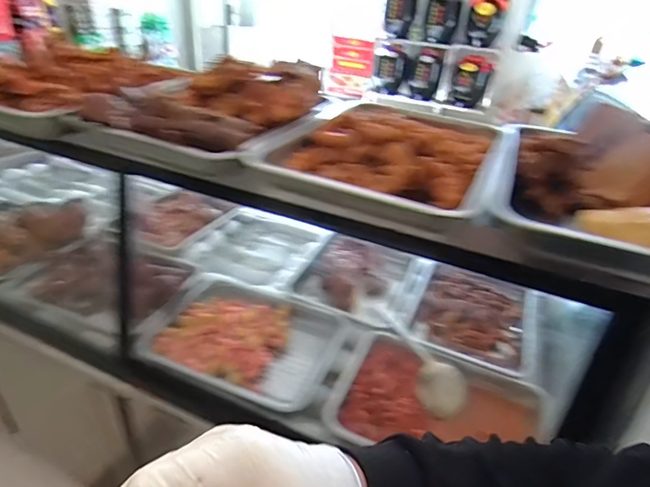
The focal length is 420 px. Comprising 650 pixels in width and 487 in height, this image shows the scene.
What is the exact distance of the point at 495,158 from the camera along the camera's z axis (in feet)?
1.915

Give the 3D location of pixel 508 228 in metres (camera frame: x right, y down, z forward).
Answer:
(0.188, -0.016, 0.434)

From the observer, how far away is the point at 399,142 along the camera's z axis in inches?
21.99

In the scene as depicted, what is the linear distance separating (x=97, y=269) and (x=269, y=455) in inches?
42.87

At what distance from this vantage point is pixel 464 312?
110.0 cm

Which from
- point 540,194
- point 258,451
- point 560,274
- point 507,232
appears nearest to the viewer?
point 258,451

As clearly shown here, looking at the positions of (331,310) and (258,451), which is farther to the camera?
(331,310)

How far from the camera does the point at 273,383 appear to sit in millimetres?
875

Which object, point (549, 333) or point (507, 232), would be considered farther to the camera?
point (549, 333)

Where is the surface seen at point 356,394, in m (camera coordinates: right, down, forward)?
(0.061, 0.298, 0.837)

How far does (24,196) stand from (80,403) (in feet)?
2.373

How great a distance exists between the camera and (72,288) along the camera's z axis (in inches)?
43.14

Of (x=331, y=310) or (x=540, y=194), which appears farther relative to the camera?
(x=331, y=310)

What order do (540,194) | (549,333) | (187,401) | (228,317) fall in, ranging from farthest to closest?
1. (549,333)
2. (228,317)
3. (187,401)
4. (540,194)

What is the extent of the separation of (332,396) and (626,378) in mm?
868

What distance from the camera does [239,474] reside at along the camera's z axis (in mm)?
203

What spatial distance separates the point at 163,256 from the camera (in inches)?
45.31

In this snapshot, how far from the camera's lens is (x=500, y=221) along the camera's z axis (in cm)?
43.1

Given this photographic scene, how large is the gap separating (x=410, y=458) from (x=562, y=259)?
0.954 feet

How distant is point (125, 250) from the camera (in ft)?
2.619

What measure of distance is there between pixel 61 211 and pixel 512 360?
3.929 feet

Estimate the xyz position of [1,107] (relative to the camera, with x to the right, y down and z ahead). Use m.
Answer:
(-0.475, -0.200, 0.623)

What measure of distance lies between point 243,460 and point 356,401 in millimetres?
654
